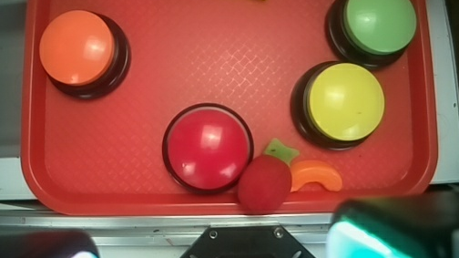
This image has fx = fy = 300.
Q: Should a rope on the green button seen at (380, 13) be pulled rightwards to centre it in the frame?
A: no
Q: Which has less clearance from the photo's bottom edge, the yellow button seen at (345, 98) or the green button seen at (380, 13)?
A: the yellow button
